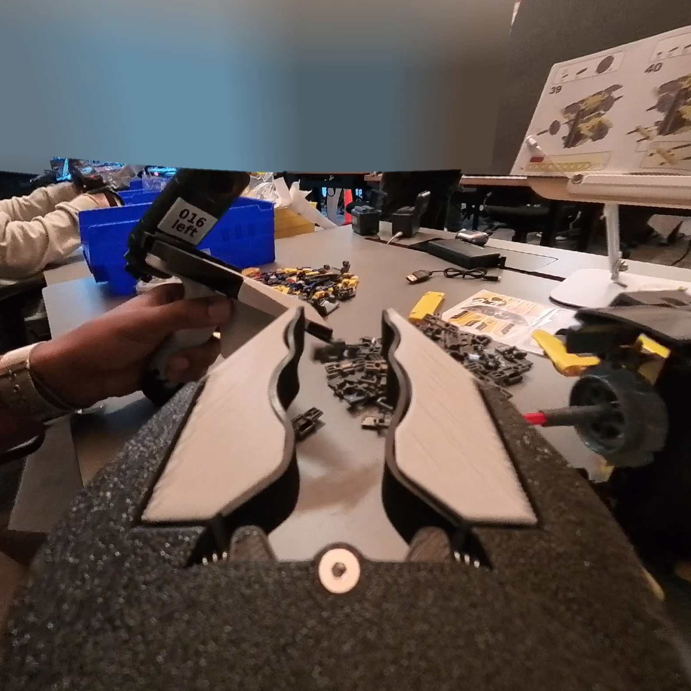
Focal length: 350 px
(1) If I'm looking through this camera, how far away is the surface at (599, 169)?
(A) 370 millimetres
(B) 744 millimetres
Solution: A
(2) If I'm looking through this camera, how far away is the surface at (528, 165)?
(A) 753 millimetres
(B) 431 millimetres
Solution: B
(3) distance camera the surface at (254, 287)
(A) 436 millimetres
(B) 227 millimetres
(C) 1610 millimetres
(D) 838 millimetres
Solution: B
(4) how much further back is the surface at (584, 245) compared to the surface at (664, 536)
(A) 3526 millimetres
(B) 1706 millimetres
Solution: B
